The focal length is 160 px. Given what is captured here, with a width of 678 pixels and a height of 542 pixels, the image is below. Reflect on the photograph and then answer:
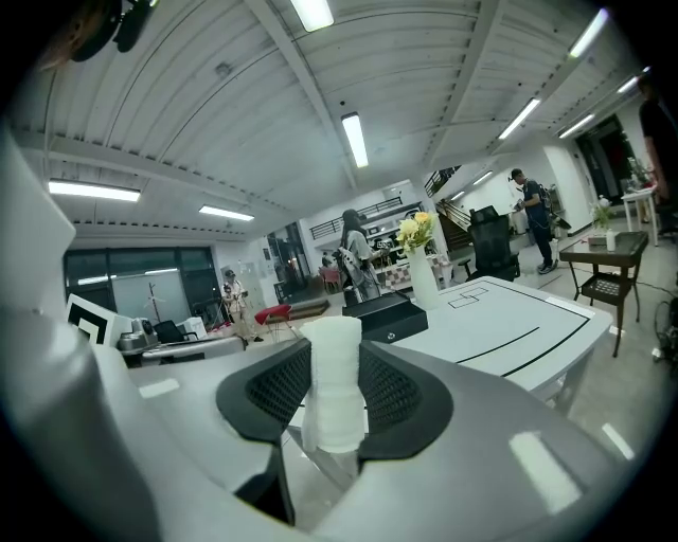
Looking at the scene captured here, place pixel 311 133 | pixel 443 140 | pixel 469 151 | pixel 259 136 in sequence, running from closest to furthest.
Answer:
pixel 259 136 → pixel 311 133 → pixel 443 140 → pixel 469 151

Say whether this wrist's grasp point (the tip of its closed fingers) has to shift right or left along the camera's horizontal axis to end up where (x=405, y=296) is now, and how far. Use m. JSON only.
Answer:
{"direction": "right", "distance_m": 0.251}

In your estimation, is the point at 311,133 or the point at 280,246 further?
the point at 280,246

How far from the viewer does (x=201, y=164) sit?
1.595m

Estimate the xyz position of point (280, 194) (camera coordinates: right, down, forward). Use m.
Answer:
(-1.269, -1.579, 3.278)

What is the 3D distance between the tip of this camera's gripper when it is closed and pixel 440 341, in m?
0.382

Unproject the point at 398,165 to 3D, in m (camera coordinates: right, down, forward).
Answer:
(1.498, -2.421, 3.379)

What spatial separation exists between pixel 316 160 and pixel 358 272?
7.383 feet

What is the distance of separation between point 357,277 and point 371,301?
88.1 cm

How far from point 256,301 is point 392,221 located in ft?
13.735

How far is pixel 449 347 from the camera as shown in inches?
11.94

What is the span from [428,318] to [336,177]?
3.553 metres

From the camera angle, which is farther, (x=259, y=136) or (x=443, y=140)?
(x=443, y=140)

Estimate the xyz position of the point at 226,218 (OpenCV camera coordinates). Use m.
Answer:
(-2.722, -1.141, 3.379)

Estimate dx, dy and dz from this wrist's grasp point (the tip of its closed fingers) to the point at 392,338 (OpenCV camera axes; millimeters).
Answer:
(160, 151, 301)

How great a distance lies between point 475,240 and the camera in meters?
1.636

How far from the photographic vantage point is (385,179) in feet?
12.257

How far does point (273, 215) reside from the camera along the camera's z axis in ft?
13.179

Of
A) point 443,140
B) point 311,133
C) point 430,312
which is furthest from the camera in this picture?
point 443,140

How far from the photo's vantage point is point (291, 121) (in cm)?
154.9

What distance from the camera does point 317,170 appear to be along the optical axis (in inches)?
112.80

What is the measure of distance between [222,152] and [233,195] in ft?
3.185

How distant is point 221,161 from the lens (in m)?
1.738

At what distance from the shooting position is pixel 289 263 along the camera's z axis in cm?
468.1

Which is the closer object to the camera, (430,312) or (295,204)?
(430,312)

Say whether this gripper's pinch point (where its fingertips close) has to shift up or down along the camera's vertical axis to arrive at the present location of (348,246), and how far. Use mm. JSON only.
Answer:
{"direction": "up", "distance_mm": 243}

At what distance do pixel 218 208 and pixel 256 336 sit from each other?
264.4 centimetres
